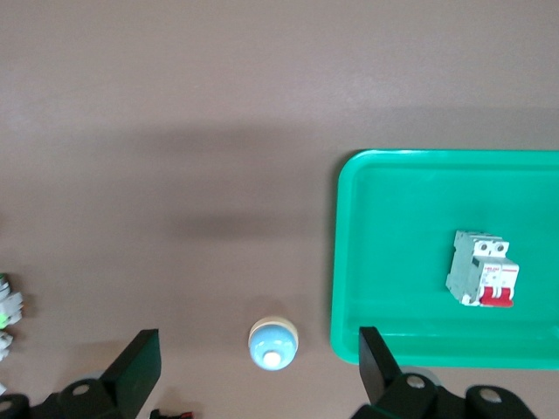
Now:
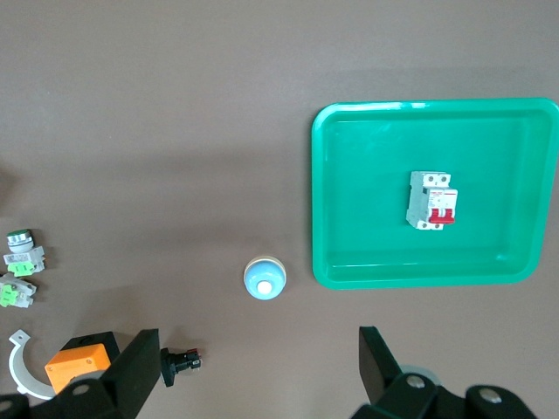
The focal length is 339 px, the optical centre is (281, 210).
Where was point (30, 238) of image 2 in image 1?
[6, 285]
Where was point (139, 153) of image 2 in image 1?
[131, 194]
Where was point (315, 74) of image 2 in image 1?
[346, 110]
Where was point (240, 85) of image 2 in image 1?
[253, 121]
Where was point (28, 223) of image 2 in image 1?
[5, 266]
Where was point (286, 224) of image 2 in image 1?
[302, 283]
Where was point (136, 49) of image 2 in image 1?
[130, 73]
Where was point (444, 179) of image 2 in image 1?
[500, 248]
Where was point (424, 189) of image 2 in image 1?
[475, 261]
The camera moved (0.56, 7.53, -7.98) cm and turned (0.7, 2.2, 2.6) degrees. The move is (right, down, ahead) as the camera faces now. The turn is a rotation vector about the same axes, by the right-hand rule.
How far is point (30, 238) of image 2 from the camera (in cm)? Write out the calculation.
Match in image 1: (6, 285)
Lens distortion: small
Without the rotation = (6, 285) rotated by (-0.7, -2.2, -2.6) degrees = (-13, 305)
Disparity in y = 305 - 238 = 67 px
Pixels from centre = 305 - 210 = 95 px
Depth = (focal length * move down - pixels from centre * move ahead) / disparity = (339 * 7.53 - 95 * (-7.98)) / 67 = (2552.67 - (-758.1)) / 67 = 3310.77 / 67 = 49.4 cm
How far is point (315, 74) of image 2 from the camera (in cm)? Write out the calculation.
Match in image 1: (346, 110)
Lens distortion: small
Without the rotation = (346, 110) rotated by (-0.7, -2.2, -2.6) degrees = (328, 113)
Disparity in y = 113 - 74 = 39 px
Pixels from centre = 113 - 210 = -97 px
Depth = (focal length * move down - pixels from centre * move ahead) / disparity = (339 * 7.53 - (-97) * (-7.98)) / 39 = (2552.67 - 774.06) / 39 = 1778.61 / 39 = 45.6 cm
